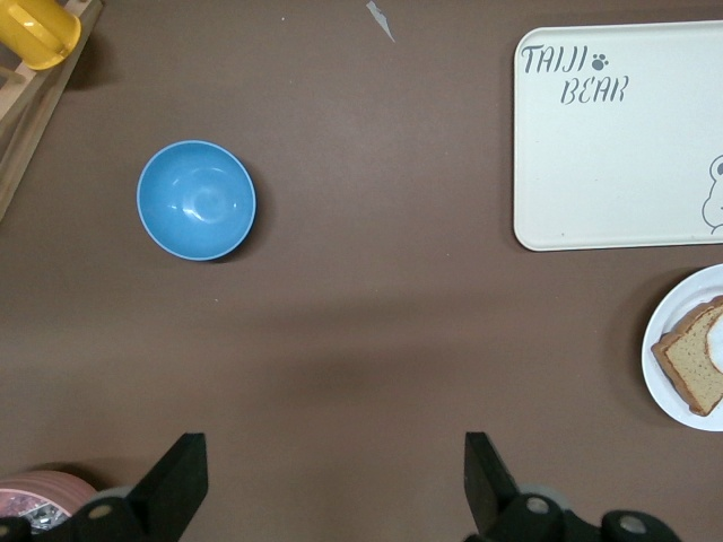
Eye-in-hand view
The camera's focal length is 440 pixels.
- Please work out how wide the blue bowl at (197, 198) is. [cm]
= 13.2
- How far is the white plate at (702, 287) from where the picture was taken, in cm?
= 55.1
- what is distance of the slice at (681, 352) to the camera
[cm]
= 54.1
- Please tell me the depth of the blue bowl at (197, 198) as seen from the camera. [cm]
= 53.1
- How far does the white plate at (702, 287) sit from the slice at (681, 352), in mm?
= 89
